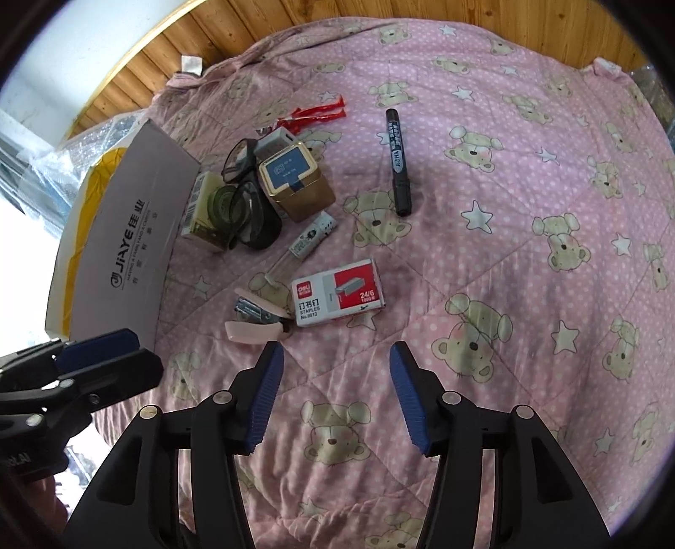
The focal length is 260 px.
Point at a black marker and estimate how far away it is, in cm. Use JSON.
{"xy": [401, 183], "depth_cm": 21.1}
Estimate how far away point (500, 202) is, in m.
0.19
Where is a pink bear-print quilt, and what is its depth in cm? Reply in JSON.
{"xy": [528, 267], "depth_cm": 16.7}
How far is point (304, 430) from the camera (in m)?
0.19
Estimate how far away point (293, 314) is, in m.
0.22
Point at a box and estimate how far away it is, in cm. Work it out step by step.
Pixel: (348, 290)
Edge pixels: (295, 303), (380, 282)
Apparent span = √((380 − 295)² + (303 − 282)²) = 88 px
Real span ≈ 7.0 cm
Depth = focal length × real span / apparent span = 260 × 7.0 / 88 = 20.7 cm
